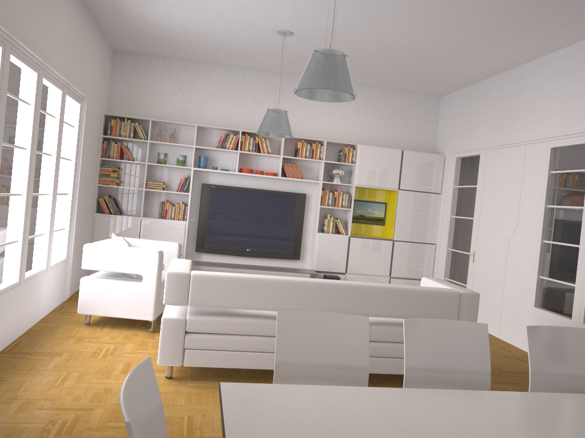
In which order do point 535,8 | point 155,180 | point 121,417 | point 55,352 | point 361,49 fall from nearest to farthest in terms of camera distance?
1. point 121,417
2. point 55,352
3. point 535,8
4. point 361,49
5. point 155,180

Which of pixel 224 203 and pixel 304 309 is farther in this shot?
pixel 224 203

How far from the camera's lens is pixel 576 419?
2.00 metres

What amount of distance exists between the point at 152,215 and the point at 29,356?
12.5 feet

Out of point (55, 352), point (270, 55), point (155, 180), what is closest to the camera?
point (55, 352)

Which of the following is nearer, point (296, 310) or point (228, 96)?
point (296, 310)

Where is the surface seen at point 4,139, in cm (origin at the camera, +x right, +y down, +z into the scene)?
(-226, -54, 397)

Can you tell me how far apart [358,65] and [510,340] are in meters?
4.18

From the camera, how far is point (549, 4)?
15.2 feet

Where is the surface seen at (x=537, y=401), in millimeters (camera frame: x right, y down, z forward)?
(1045, 827, 2161)

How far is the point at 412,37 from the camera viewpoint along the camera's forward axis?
5880mm

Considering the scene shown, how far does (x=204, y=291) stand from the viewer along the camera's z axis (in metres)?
3.90

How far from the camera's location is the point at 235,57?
7.47 m

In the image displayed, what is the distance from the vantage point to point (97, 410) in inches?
129

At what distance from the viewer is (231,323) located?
3.95m

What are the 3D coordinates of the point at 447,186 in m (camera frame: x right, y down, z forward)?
(2.47, -0.35, 8.11)

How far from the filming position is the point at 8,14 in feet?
12.1

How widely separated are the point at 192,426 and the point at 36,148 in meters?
3.06

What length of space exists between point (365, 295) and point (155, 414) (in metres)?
2.76

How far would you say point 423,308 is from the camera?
422 cm

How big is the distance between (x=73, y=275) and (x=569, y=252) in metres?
5.87

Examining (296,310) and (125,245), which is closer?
(296,310)

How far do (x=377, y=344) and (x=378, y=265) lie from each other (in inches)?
159
